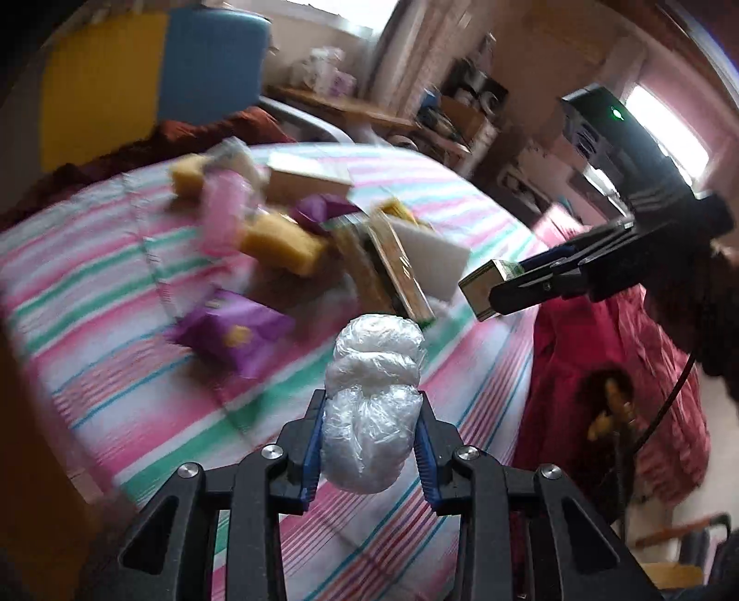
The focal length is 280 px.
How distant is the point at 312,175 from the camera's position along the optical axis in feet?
0.873

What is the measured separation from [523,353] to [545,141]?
277.2 cm

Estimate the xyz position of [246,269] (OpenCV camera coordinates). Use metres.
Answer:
(-0.100, -0.044, 0.216)

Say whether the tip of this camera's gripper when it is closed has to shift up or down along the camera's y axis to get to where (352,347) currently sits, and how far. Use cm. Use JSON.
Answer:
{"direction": "up", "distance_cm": 2.5}

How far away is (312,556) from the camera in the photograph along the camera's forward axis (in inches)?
4.21

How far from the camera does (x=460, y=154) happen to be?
1509mm

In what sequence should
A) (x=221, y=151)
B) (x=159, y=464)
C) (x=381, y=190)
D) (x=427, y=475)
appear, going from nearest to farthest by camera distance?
(x=427, y=475) → (x=159, y=464) → (x=221, y=151) → (x=381, y=190)

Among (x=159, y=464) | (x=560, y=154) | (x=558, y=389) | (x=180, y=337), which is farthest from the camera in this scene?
(x=560, y=154)

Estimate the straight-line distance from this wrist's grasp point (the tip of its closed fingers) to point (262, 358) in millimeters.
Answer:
68

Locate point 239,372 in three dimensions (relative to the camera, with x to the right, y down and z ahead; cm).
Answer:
(-6.9, 2.6, 14.0)

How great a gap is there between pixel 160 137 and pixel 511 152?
277.3 cm

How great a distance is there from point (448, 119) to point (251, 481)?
2348mm

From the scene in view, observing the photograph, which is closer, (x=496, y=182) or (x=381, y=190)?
(x=381, y=190)

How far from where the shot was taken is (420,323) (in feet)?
0.716

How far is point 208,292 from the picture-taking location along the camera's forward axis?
188 mm

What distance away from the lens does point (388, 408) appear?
103mm

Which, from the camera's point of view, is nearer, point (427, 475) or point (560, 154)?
point (427, 475)

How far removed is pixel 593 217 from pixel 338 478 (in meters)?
2.954

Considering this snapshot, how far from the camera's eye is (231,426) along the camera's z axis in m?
0.138

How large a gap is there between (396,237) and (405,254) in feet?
0.067

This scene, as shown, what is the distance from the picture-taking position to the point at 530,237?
1.872 ft

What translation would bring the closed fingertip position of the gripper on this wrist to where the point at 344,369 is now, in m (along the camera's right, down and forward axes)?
(-0.009, -0.016, -0.018)

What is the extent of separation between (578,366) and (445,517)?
13.3 centimetres

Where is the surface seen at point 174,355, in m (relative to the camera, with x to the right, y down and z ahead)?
(-0.122, 0.020, 0.148)

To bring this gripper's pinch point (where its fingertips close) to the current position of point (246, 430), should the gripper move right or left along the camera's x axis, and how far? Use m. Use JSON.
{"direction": "left", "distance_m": 0.067}

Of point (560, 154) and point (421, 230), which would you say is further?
point (560, 154)

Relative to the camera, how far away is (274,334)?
16.8 cm
